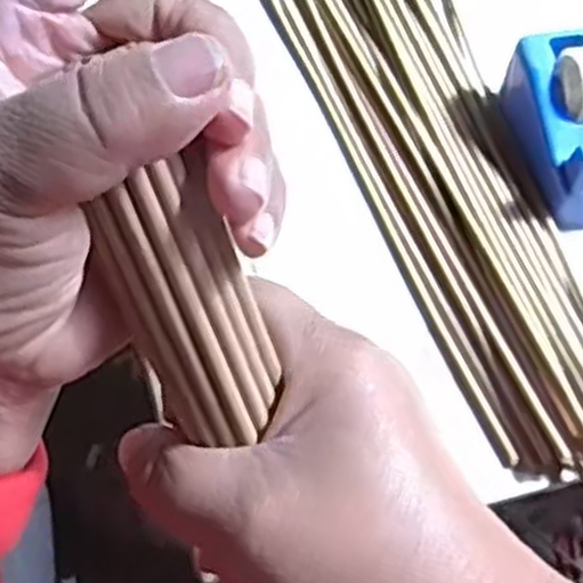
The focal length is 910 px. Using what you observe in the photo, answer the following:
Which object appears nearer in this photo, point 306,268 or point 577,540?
point 306,268

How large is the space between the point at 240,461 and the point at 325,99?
0.36 m

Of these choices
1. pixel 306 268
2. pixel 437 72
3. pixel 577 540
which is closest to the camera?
pixel 306 268

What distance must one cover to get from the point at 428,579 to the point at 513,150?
1.165 ft

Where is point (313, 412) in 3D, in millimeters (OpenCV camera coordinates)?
(4, 28, 220)

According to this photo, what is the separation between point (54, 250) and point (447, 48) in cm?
43.8

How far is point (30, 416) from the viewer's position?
0.23 metres

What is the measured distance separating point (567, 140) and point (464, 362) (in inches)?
5.11

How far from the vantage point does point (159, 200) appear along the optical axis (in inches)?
7.53

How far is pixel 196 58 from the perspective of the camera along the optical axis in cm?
16.7

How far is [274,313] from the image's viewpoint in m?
0.23

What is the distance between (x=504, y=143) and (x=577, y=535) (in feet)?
1.53

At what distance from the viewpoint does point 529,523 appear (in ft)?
2.83

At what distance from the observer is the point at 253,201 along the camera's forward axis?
189 mm

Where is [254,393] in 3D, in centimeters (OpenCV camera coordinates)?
(-0.9, 2.4, 22.3)

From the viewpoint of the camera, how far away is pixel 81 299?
0.683 feet

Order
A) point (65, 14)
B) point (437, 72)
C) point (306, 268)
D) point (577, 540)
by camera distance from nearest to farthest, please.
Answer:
point (65, 14) < point (306, 268) < point (437, 72) < point (577, 540)

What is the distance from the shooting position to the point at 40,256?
0.18m

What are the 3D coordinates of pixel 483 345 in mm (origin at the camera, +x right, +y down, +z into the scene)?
(91, 25, 469)

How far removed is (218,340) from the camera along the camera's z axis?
0.21 m

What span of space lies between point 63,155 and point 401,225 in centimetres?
35.6

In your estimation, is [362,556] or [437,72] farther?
[437,72]
